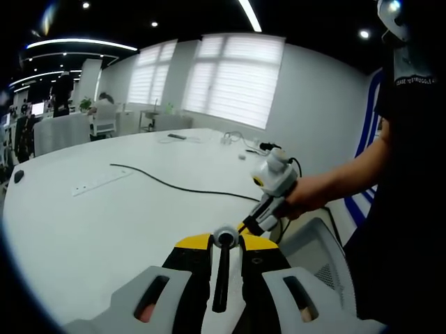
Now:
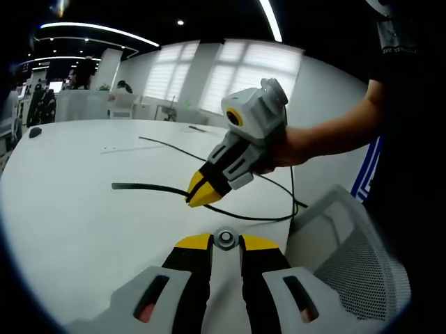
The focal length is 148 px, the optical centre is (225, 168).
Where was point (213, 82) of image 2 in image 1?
[194, 81]
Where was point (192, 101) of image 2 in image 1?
[175, 103]
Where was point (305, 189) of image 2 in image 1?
hidden
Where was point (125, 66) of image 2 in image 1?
[106, 74]
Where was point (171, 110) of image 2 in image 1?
[154, 114]
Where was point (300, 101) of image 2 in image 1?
[285, 92]
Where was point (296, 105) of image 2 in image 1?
[282, 96]
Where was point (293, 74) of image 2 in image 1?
[276, 64]
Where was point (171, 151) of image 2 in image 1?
[141, 178]
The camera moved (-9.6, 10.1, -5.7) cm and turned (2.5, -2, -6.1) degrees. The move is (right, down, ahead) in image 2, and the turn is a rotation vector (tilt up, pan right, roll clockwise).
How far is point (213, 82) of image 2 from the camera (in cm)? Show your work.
Same point in image 1: (194, 81)
Lens distortion: too large to triangulate
Depth: about 273.6 cm
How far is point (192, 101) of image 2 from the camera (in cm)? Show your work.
Same point in image 1: (175, 103)
Lens distortion: too large to triangulate
Depth: about 302.8 cm
